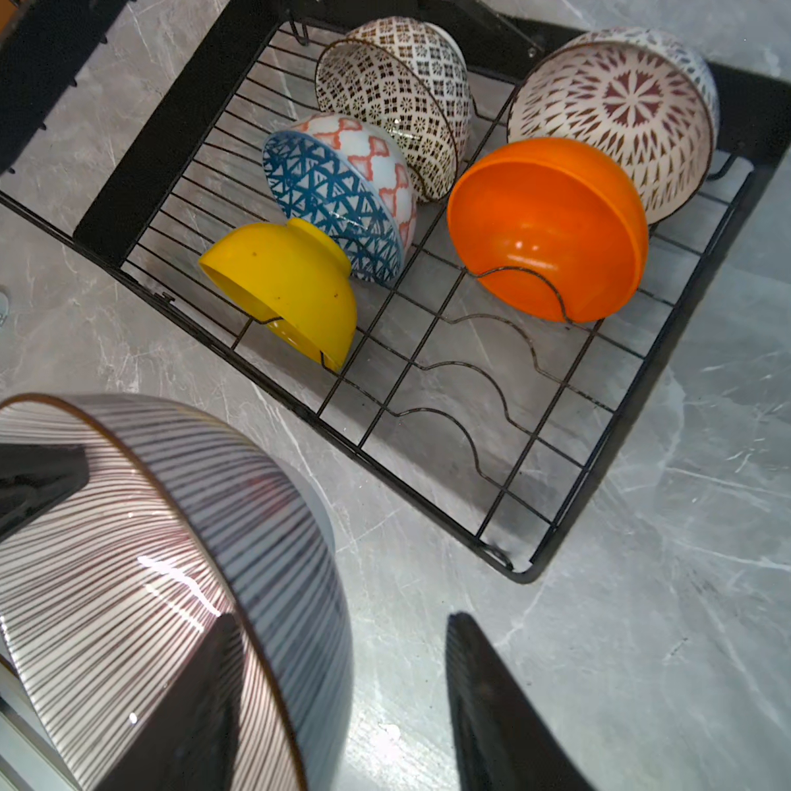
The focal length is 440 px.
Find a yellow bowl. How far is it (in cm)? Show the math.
Position in the image: (281, 267)
Opposite edges: (231, 232), (354, 325)
Size in the image = √((354 − 231)² + (325 − 232)²) = 154 px
Real size ≈ 9.0 cm
Depth = focal length × real size / size in the image = 440 × 9.0 / 154 = 25.7 cm
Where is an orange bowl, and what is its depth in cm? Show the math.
Position in the image: (545, 209)
Opposite edges: (449, 230), (647, 230)
Size in the image = 647 − 449 = 198 px
Real size ≈ 11.1 cm
Depth = focal length × real size / size in the image = 440 × 11.1 / 198 = 24.7 cm
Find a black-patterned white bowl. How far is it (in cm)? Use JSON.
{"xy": [233, 523], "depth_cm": 8.3}
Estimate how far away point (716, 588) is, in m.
0.249
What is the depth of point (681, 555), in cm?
25.7
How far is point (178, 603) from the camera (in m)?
0.151
